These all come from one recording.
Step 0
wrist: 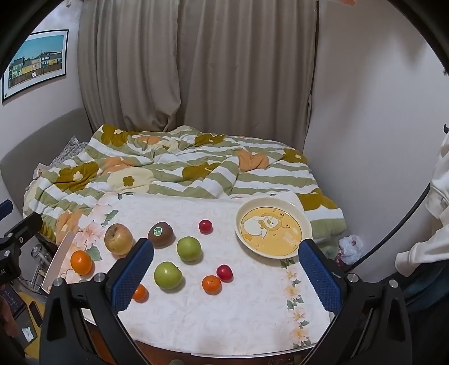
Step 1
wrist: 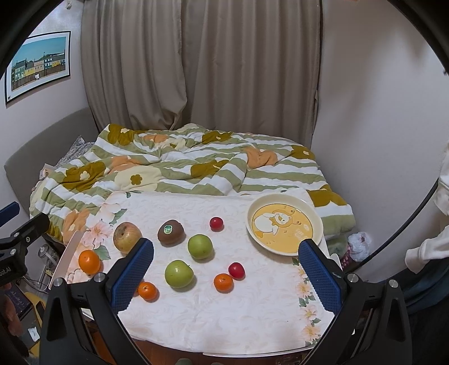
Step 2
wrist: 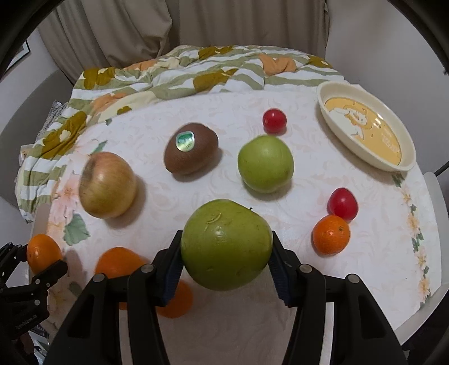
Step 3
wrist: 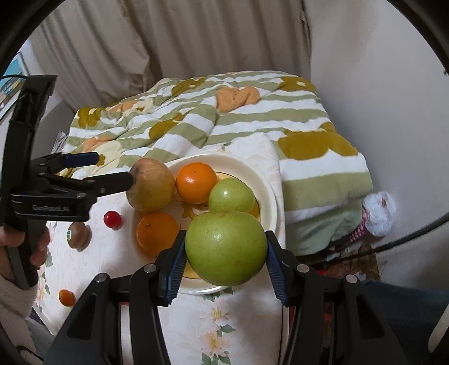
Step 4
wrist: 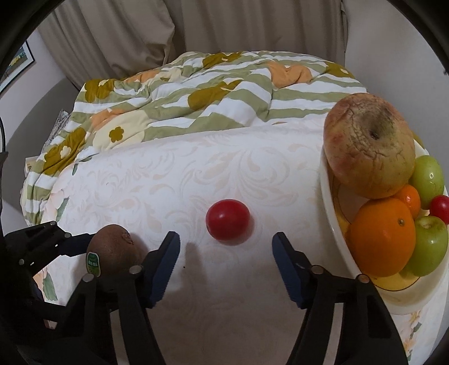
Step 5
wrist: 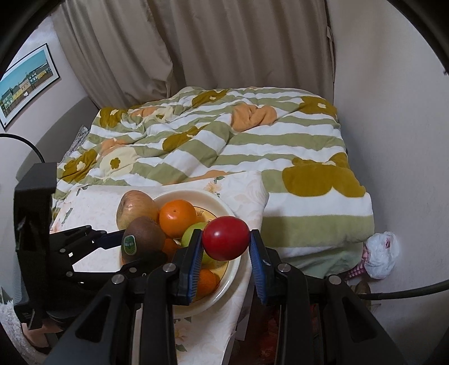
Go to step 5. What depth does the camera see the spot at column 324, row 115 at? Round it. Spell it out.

Sixty-five centimetres.

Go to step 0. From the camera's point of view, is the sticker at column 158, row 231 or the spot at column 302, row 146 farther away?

The spot at column 302, row 146.

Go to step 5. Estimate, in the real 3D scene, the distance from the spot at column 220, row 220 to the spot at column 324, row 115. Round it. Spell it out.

Eighty centimetres.

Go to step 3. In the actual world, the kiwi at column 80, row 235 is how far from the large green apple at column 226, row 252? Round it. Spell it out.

Thirty-two centimetres.

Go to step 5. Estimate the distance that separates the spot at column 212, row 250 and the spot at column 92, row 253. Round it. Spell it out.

Thirty-four centimetres.

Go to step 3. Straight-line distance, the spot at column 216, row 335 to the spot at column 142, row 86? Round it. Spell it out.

One hundred fifty-one centimetres.

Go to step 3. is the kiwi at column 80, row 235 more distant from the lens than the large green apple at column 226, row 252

Yep.

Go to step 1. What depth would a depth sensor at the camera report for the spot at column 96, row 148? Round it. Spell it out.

Ninety-six centimetres.

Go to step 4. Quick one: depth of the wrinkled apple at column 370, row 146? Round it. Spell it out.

Seven centimetres.

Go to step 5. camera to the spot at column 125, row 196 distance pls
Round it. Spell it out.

Twenty-two centimetres.

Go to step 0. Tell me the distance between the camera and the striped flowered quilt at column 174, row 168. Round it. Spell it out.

Ninety-two centimetres.

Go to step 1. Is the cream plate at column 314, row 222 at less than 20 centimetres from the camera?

Nope.

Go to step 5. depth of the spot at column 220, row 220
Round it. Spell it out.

Eleven centimetres.

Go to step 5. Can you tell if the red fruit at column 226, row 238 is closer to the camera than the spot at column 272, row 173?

Yep.

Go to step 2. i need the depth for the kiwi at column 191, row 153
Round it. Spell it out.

Sixteen centimetres.

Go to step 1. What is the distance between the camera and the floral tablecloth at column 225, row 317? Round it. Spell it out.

Twenty-five centimetres.

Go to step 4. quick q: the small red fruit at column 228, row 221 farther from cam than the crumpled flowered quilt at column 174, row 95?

Nope.

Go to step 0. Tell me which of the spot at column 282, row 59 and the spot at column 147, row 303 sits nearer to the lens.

The spot at column 147, row 303.

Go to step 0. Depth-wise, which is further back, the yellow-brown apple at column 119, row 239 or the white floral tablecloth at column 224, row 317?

The yellow-brown apple.

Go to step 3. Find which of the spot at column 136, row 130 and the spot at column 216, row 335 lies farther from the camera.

The spot at column 136, row 130.

